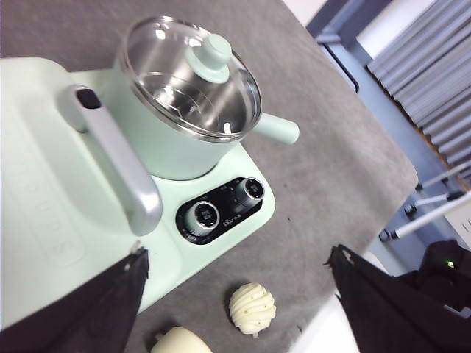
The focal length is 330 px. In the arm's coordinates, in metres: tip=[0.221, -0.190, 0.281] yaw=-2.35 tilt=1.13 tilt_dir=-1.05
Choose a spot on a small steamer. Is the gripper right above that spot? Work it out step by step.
Small steamer: pixel (169, 140)
Where the gripper would land: below the picture
Gap right in the picture ≈ -0.008 m
Gap up in the picture ≈ 0.173 m
Picture right, in the arm's axes = (cos(yaw), sin(yaw)) = (cos(-2.35), sin(-2.35)) = (-0.703, -0.711)
Picture up, in the arm's axes = (-sin(yaw), cos(yaw)) = (0.711, -0.703)
Move = gap right × picture right + gap up × picture up = -0.008 × (-0.703, -0.711) + 0.173 × (0.711, -0.703) = (0.129, -0.116) m
Goal = tip + move = (0.221, -0.190) + (0.129, -0.116) = (0.350, -0.306) m
Distance to move = √(0.129² + (-0.116)²) = 0.173 m
Lined up (within 0.02 m)? 0.173 ≥ 0.02, so no
